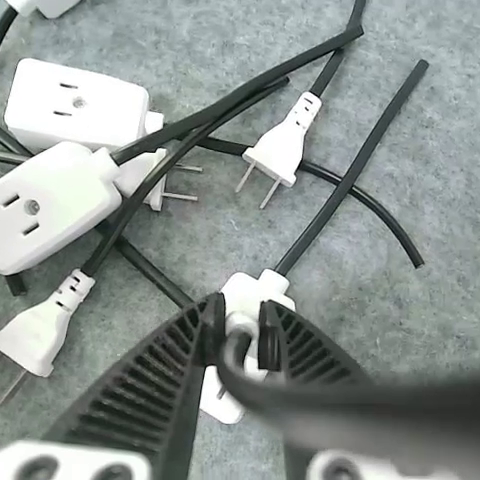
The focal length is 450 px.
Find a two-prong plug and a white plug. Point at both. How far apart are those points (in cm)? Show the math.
Two-prong plug: at (31, 339), depth ≈ 16.2 cm
White plug: at (245, 292), depth ≈ 16.5 cm
Gap in the image plane ≈ 7.8 cm
Depth gap = 16.5 − 16.2 = 0.3 cm
Total distance = √(gap in the image plane² + depth gap²) = √(7.8² + 0.3²) = 7.8 cm
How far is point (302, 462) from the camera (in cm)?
7.8
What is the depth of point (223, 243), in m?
0.189
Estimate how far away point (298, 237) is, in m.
0.194
